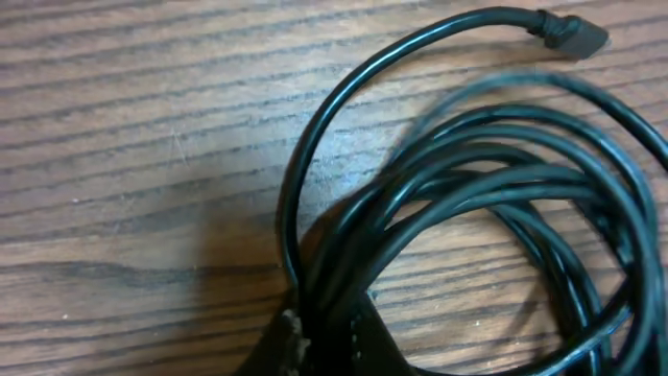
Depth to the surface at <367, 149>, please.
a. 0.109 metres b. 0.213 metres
a. 0.109 metres
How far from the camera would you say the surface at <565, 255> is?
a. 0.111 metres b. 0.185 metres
a. 0.111 metres
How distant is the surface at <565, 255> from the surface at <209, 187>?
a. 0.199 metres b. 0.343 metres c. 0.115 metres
c. 0.115 metres
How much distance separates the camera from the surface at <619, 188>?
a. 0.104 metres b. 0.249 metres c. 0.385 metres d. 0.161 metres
a. 0.104 metres
